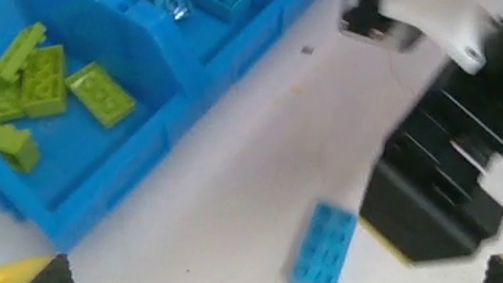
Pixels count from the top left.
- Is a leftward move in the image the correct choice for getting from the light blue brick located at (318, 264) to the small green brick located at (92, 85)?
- yes
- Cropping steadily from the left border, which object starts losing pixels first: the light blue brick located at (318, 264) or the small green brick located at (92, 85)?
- the small green brick
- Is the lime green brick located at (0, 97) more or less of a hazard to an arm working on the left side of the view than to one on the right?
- more
